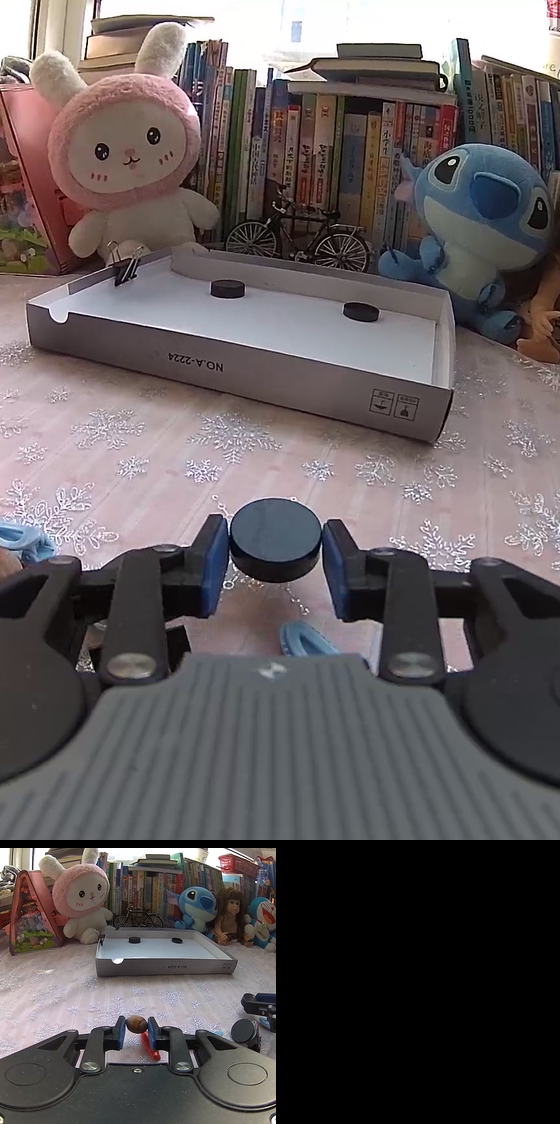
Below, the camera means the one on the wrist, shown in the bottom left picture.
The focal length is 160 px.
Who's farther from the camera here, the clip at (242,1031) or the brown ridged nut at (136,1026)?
clip
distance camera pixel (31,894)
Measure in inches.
11.4
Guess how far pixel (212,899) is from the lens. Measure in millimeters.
426
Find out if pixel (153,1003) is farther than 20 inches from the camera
nope
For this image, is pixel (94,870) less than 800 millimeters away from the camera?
yep
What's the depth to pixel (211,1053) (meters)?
0.067
